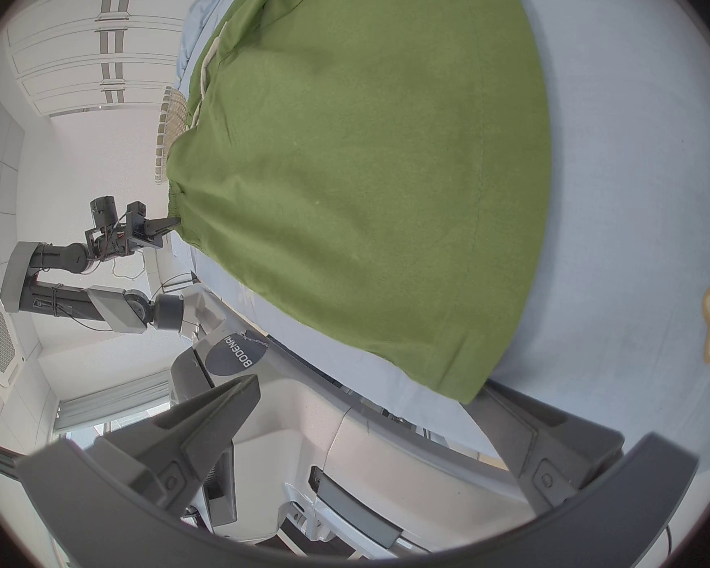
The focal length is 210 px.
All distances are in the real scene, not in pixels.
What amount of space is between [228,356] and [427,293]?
0.709 ft

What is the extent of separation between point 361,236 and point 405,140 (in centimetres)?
4.8

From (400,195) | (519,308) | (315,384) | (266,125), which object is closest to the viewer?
(519,308)

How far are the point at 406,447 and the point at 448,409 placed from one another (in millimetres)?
48

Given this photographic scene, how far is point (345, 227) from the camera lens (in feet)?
0.349

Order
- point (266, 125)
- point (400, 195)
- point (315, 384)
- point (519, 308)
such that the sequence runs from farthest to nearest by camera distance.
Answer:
point (315, 384) → point (266, 125) → point (400, 195) → point (519, 308)

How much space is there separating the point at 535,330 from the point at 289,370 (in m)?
0.185

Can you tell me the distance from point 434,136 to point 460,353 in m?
0.084

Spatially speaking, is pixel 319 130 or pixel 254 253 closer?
pixel 319 130

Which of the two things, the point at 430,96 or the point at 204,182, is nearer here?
the point at 430,96

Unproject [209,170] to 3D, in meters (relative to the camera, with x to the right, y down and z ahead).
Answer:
(-0.160, -0.123, 0.186)

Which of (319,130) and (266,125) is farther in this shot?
(266,125)

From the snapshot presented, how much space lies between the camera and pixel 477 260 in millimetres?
69

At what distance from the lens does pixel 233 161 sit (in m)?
0.161

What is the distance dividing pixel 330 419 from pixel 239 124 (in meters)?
0.259

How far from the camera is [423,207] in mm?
78

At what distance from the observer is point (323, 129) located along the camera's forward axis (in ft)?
0.326

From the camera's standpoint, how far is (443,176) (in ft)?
0.230

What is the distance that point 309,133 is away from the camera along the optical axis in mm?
106

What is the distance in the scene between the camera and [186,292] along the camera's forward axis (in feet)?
1.321

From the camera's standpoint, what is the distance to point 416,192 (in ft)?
0.256

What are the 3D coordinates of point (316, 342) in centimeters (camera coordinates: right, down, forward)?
(-2.8, 4.3, 15.3)

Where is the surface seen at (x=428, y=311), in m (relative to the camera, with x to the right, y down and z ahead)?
(0.031, 0.012, 0.087)
